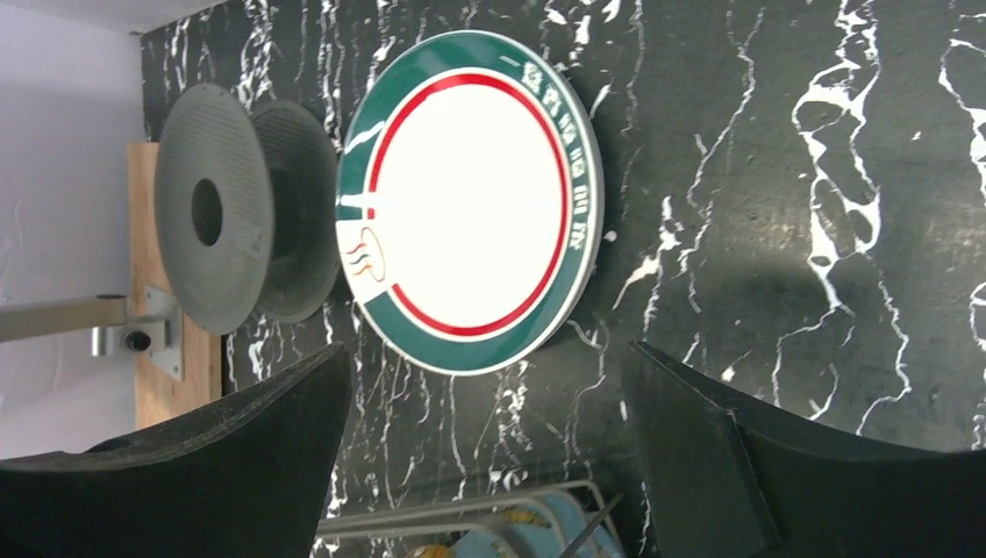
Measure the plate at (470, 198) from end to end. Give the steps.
Real size: about 19.5 cm
Endpoints: (452, 374), (486, 33)
Apparent size = sqrt((486 - 452)^2 + (374 - 33)^2) = 343 px
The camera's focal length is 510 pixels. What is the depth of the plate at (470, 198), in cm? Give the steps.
Distance from the camera = focal length * real size / apparent size = 510 * 19.5 / 343 = 29.0 cm
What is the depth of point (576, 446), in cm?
29.5
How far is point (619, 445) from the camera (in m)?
0.279
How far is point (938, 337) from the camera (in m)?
0.194
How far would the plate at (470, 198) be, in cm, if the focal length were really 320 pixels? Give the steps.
Distance from the camera = focal length * real size / apparent size = 320 * 19.5 / 343 = 18.2 cm
